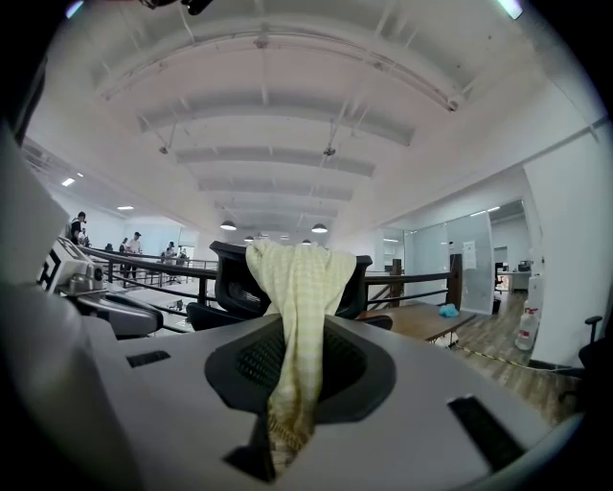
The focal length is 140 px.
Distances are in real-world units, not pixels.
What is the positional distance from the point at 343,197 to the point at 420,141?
292.7cm

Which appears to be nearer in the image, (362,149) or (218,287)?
(218,287)

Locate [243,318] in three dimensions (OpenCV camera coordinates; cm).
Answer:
(-12.1, 14.4, 24.8)

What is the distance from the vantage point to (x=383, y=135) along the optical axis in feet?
7.110

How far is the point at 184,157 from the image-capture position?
9.508 feet

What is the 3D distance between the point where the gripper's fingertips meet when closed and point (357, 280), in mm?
199

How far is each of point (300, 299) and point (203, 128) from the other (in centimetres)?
386.0

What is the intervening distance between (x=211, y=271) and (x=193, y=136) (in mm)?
3423

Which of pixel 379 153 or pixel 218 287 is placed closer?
pixel 218 287

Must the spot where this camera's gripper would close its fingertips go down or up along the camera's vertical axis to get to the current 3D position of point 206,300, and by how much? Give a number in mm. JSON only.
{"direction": "down", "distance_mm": 421}

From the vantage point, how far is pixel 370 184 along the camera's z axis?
383.3 cm

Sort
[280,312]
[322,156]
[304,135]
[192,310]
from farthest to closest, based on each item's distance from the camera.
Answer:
[322,156] > [304,135] > [192,310] > [280,312]

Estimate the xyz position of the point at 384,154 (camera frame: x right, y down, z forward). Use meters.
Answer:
(1.808, -2.070, 2.808)

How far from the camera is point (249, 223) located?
6125mm

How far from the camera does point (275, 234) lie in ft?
20.875

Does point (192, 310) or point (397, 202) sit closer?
point (192, 310)

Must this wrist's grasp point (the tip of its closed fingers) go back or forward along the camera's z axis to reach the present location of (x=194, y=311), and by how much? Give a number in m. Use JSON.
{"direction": "forward", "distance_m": 0.160}

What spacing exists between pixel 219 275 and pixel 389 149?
374.6 centimetres

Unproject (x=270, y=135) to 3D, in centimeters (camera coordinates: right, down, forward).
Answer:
(-76.6, -231.4, 262.2)

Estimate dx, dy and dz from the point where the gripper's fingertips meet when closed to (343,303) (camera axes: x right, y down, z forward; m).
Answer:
(0.083, 0.070, 0.175)

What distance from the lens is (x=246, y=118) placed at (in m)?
2.128

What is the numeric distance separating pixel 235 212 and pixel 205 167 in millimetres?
2342

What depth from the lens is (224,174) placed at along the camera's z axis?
376.1 centimetres

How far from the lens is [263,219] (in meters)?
6.065

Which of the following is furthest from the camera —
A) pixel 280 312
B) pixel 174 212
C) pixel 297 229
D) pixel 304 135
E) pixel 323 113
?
pixel 297 229

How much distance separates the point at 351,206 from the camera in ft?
16.353

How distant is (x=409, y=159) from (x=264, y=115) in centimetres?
291.2
